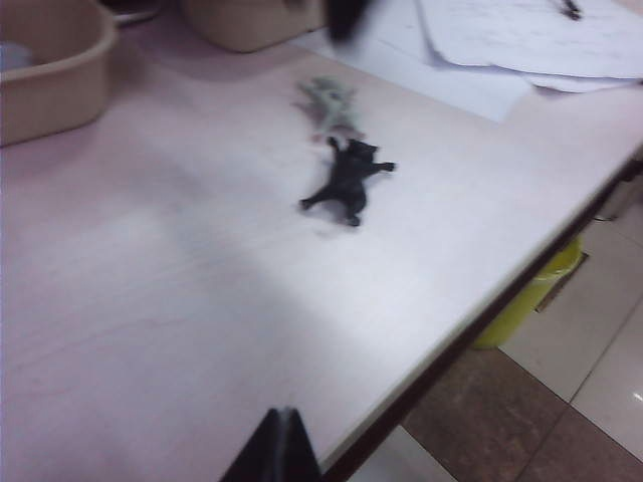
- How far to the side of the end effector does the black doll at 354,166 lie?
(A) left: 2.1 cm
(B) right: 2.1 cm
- B
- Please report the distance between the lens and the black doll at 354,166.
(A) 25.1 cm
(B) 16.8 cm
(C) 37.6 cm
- A
